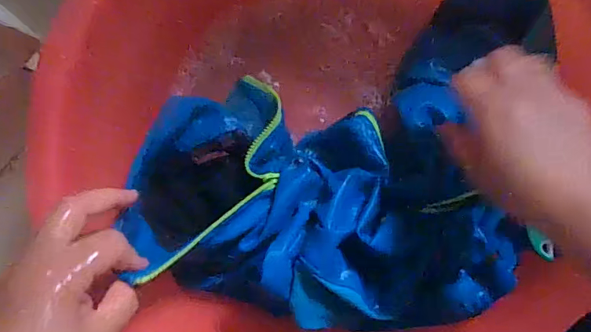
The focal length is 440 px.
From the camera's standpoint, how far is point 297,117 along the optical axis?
484mm

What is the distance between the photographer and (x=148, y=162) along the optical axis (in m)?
0.399

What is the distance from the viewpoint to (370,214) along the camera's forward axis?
0.358m

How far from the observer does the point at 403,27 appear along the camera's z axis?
447 millimetres

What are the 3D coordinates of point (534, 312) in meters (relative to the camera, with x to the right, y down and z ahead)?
(0.210, 0.129, 0.376)

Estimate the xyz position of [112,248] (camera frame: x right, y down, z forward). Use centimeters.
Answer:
(-11.3, 5.1, 27.5)

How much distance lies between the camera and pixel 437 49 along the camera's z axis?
43.8cm

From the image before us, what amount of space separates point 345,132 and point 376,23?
13.1 cm

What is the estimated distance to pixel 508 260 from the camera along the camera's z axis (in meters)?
0.386

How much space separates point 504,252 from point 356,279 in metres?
0.139

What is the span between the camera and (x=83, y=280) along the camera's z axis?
255 mm

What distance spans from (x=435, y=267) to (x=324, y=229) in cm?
10.9

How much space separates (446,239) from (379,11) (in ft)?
0.783

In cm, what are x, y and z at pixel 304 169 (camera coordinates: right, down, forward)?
(0.8, 0.3, 41.1)

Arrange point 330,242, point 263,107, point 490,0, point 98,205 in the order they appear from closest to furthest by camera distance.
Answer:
point 98,205 → point 330,242 → point 490,0 → point 263,107

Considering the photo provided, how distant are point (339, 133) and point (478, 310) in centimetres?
20.7

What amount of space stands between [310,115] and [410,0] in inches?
6.11

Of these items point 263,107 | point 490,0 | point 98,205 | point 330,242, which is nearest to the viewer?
point 98,205

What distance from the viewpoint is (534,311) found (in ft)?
1.233

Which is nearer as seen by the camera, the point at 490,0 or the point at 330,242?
the point at 330,242

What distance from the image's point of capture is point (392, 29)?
45.2 cm

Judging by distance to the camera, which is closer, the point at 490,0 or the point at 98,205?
the point at 98,205

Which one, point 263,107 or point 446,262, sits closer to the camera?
point 446,262
